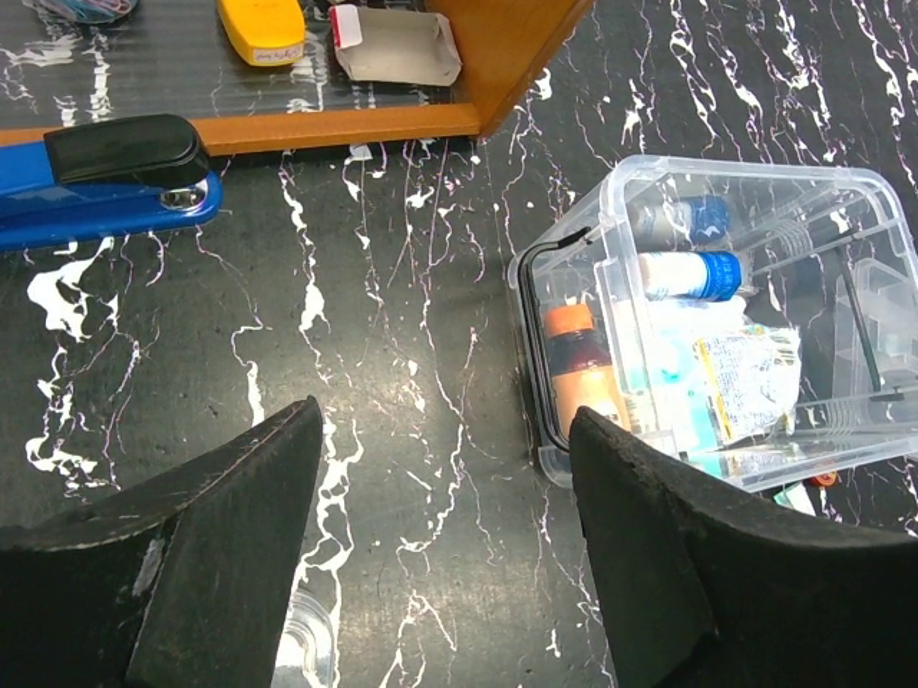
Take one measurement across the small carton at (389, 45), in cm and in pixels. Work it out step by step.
Actual span ~ 7.9 cm
Edge pixels: (335, 41), (457, 50)
Apparent span = sqrt((457 - 335)**2 + (50 - 41)**2) = 122 px
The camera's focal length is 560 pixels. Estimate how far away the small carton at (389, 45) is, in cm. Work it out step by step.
Depth = focal length * actual span / apparent span = 560 * 7.9 / 122 = 36.3 cm
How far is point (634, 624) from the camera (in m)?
0.097
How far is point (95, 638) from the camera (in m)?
0.060
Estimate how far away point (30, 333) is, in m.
0.273
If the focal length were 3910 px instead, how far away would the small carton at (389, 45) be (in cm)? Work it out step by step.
Depth = focal length * actual span / apparent span = 3910 * 7.9 / 122 = 253.2 cm
